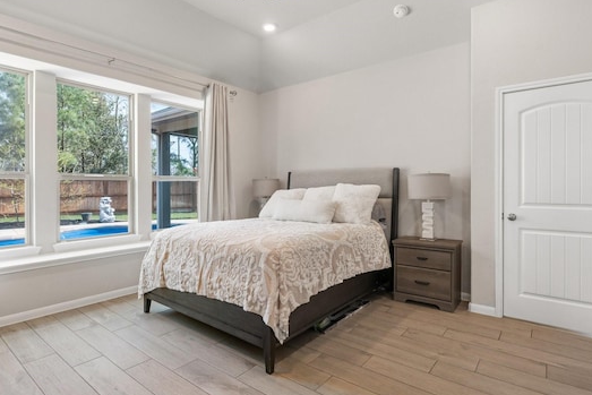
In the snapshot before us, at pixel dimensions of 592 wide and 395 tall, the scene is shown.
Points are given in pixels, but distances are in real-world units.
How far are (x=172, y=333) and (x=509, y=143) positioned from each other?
3233 mm

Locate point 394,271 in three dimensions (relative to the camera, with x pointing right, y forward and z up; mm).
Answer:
(994, 3549, -746)

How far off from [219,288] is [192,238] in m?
0.50

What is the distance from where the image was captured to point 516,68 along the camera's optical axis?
2.98 meters

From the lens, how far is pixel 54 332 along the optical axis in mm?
2658

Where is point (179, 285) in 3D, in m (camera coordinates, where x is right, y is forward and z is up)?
(-0.93, 2.70, -0.70)

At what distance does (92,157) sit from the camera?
3688 millimetres

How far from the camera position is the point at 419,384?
80.5 inches

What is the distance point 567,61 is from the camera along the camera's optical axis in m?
2.78

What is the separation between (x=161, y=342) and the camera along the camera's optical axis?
2535mm

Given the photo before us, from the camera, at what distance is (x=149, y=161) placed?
4129mm

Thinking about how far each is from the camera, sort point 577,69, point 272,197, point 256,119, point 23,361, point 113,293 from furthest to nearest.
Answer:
point 256,119 → point 272,197 → point 113,293 → point 577,69 → point 23,361

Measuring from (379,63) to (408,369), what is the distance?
327 centimetres

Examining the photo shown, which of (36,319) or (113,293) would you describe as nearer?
(36,319)

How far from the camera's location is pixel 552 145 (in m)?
2.86

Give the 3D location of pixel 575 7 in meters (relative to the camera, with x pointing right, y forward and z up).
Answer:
(2.16, 2.74, 1.48)

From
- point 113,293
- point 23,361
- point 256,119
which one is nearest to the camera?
point 23,361

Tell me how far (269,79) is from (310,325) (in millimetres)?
3610

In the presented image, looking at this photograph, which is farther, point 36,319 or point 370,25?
point 370,25

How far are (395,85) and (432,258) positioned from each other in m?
1.99

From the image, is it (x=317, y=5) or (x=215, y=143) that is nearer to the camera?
(x=317, y=5)

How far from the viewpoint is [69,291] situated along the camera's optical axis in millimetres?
3170

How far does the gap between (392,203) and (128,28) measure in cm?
330
